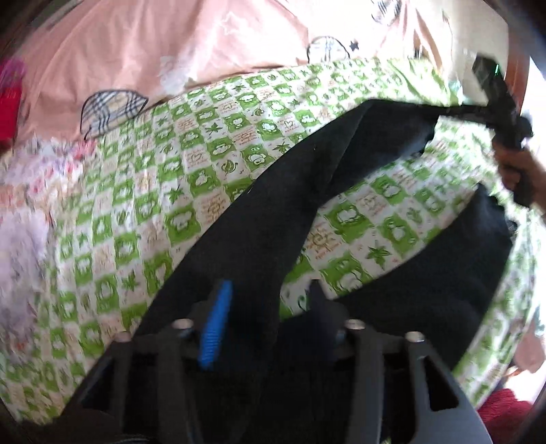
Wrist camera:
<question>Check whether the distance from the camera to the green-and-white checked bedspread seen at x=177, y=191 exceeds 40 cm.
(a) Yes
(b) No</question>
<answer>(b) No</answer>
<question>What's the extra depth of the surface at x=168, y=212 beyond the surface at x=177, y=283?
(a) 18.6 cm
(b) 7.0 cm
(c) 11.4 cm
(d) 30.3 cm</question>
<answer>(b) 7.0 cm</answer>
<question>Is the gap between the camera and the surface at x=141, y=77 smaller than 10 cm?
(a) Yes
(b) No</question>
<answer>(b) No</answer>
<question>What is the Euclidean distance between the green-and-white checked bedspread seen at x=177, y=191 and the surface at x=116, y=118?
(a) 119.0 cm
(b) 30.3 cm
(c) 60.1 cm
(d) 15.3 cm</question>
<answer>(b) 30.3 cm</answer>
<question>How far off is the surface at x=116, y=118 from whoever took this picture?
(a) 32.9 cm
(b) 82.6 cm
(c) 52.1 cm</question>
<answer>(a) 32.9 cm</answer>
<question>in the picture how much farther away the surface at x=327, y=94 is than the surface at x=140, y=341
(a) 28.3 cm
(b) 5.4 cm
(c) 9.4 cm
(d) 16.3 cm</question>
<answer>(a) 28.3 cm</answer>
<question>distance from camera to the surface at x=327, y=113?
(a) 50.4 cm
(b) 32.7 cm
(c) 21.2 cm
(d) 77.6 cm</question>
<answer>(b) 32.7 cm</answer>
